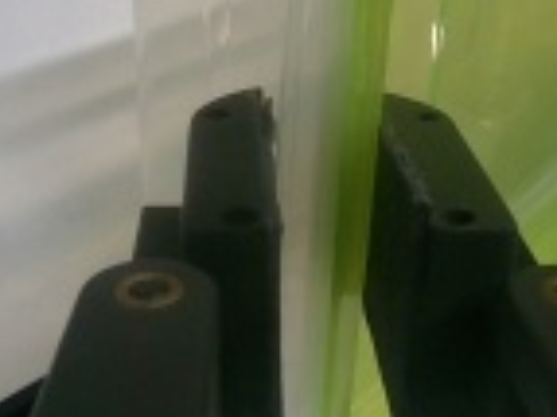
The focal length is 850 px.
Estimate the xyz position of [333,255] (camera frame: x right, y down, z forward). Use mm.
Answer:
(7, 6, 103)

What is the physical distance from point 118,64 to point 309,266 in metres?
0.098

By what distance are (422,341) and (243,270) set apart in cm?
2.0

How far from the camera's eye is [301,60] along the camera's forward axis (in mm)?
98

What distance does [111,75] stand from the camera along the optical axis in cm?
18.2

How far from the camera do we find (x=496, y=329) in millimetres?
83

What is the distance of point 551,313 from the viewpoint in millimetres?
75

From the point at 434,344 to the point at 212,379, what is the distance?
0.030 m

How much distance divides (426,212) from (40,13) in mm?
118

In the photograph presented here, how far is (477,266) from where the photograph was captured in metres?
0.083

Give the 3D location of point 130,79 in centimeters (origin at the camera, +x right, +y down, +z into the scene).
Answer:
(-3.3, -2.8, 18.5)

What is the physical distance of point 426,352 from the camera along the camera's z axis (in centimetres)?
8.7

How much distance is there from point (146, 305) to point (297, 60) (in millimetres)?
38

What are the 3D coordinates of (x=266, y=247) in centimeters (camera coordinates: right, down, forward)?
(-0.1, 0.4, 8.2)

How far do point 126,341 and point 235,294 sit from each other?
0.017 m

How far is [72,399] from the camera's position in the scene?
62 millimetres

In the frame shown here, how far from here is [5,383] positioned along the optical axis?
0.497 feet

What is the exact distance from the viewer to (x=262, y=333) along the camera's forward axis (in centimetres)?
8.5
